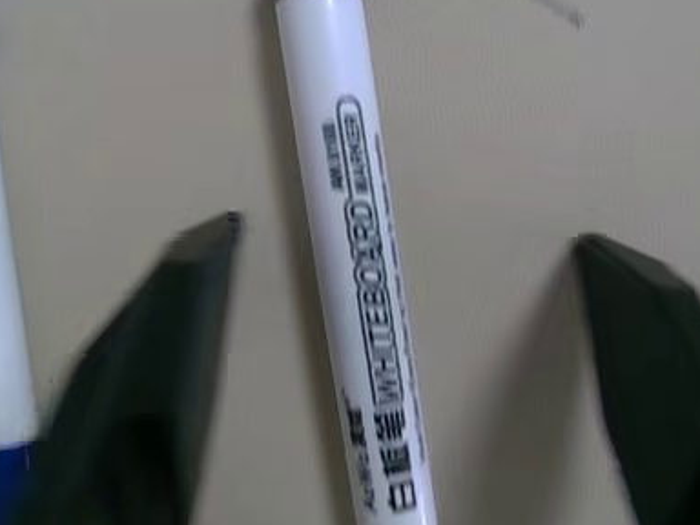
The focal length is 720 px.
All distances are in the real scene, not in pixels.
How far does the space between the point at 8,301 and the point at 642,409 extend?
11.6 cm

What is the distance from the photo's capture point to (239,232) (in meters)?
0.145

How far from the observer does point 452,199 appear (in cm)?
14.5

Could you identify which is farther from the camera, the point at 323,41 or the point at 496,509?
the point at 496,509

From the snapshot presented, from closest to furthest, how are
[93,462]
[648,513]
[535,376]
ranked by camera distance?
[93,462]
[648,513]
[535,376]

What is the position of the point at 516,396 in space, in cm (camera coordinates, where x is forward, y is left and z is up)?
(15.1, -3.4, -2.7)

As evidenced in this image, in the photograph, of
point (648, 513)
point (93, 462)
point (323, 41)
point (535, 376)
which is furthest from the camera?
point (535, 376)

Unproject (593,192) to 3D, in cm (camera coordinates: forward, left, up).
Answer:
(14.6, -4.9, 1.4)

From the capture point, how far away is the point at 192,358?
0.300ft

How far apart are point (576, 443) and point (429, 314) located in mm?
41

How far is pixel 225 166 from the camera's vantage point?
14.3 centimetres

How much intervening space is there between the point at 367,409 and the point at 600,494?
0.055m

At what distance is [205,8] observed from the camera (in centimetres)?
13.9

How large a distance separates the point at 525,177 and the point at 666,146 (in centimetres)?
3.0

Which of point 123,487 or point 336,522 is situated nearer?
point 123,487

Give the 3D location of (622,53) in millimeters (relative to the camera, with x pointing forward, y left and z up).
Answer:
(143, -55, 42)

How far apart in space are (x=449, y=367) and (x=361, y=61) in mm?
64

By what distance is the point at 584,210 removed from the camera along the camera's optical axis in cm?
14.7

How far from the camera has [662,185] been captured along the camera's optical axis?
5.78 inches

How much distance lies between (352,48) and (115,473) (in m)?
0.085

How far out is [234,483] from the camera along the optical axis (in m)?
0.151

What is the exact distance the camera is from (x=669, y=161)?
0.146m
